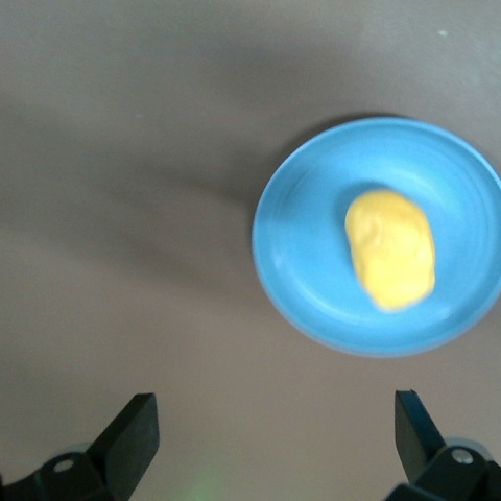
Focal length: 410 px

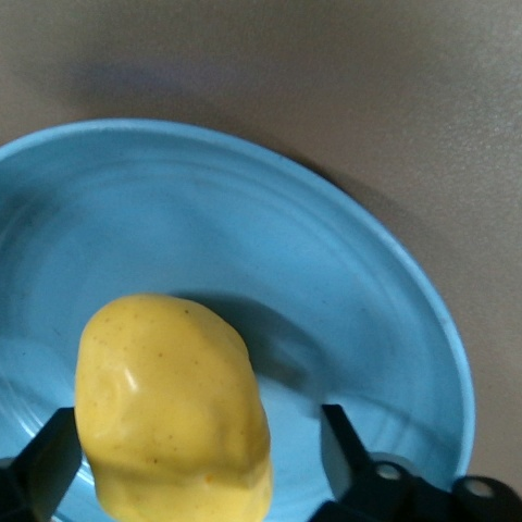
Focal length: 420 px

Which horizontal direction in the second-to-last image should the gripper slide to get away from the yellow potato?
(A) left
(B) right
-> (A)
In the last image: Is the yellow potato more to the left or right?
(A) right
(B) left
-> (B)
